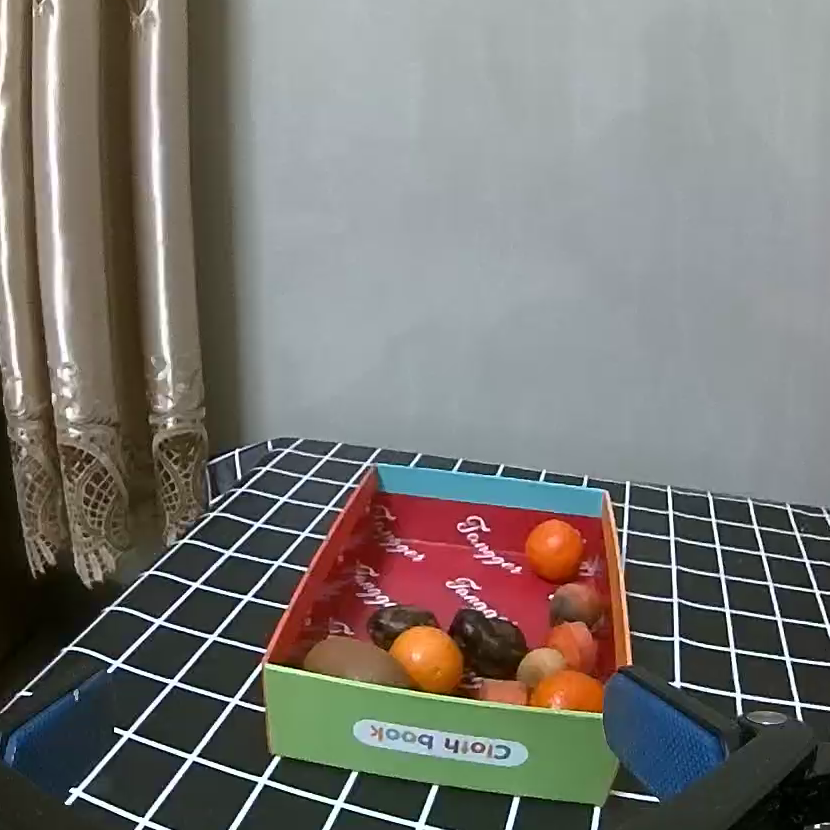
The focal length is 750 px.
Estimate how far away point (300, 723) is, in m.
0.330
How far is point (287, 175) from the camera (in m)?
0.680
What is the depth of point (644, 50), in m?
0.529
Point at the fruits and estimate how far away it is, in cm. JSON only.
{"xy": [466, 635], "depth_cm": 38.5}
